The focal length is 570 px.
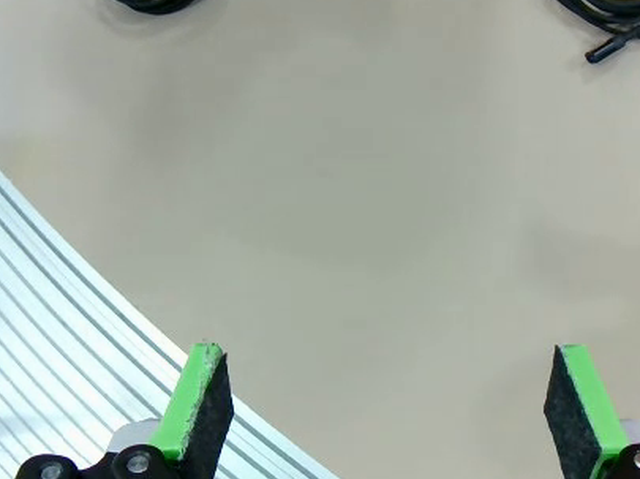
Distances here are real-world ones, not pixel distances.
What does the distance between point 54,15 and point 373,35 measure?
0.995 feet

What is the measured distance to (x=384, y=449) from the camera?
1.384 feet

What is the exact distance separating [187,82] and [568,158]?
1.011ft

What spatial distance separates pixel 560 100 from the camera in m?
0.405

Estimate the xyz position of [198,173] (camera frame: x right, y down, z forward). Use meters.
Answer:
(-0.097, -0.052, 0.448)

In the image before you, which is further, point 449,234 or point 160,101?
point 160,101

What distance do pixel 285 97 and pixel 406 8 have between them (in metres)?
0.119

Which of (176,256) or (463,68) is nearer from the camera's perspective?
(463,68)

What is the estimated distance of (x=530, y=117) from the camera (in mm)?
409

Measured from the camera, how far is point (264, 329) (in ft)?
1.435

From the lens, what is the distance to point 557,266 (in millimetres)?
404

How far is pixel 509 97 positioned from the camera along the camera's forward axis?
0.411 meters

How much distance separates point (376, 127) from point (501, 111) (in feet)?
0.315

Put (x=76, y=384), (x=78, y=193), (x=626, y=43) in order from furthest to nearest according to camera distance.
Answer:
1. (x=76, y=384)
2. (x=78, y=193)
3. (x=626, y=43)

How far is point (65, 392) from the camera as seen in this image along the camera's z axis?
0.624 meters

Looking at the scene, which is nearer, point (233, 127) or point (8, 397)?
point (233, 127)

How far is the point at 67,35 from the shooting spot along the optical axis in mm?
473

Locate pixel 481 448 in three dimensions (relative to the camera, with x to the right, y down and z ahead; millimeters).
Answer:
(121, 162, 410)

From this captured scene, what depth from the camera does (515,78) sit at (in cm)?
41.1

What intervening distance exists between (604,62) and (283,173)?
269mm

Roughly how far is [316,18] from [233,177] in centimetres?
14.3

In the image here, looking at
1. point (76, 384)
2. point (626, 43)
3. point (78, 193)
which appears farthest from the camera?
point (76, 384)

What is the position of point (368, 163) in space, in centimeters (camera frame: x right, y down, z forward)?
(3.6, -5.7, 42.7)
